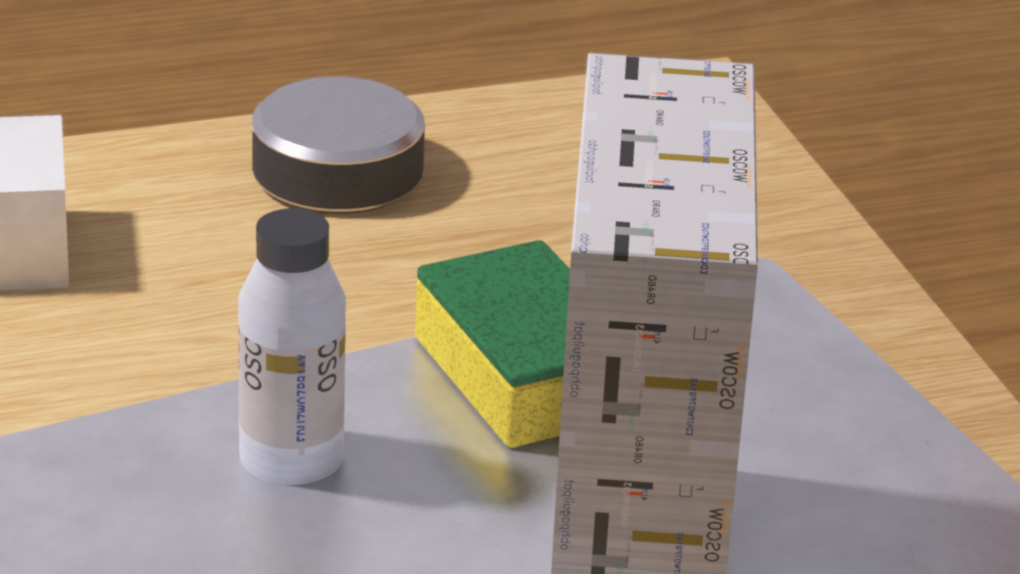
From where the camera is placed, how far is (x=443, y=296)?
1.31m

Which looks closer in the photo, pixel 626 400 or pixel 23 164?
pixel 626 400

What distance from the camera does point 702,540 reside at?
43.55 inches

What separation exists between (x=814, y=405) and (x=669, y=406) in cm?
25.5

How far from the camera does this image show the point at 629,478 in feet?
3.59

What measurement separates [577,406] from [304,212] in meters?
0.19

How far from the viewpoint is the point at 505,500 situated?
1248 millimetres

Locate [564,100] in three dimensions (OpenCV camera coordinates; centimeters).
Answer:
(2.8, -9.8, 155.4)

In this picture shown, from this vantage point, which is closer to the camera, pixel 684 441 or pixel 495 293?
pixel 684 441

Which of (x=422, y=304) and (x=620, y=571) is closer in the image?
(x=620, y=571)

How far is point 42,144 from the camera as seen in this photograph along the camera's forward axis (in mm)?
1384

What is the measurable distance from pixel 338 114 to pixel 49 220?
0.17 metres

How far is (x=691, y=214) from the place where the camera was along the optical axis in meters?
1.07

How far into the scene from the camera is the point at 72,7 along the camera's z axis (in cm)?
353.1

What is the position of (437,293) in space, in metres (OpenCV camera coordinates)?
(-0.032, 0.003, 1.314)

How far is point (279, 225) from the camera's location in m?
1.21

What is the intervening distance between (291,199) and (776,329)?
247 mm
